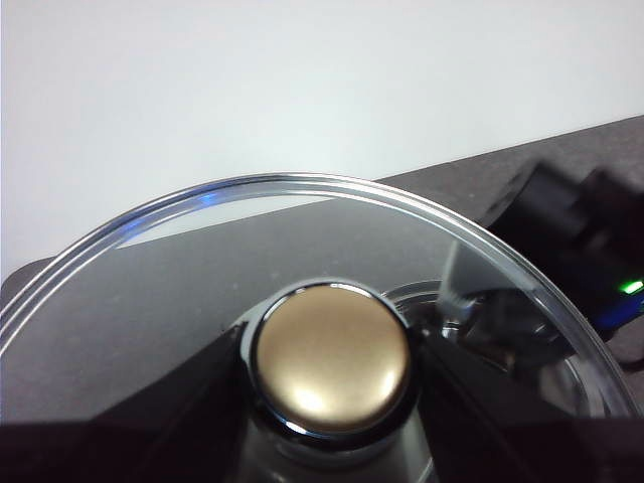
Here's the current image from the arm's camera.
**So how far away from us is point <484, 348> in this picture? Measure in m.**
Maybe 0.218 meters.

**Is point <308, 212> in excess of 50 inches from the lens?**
No.

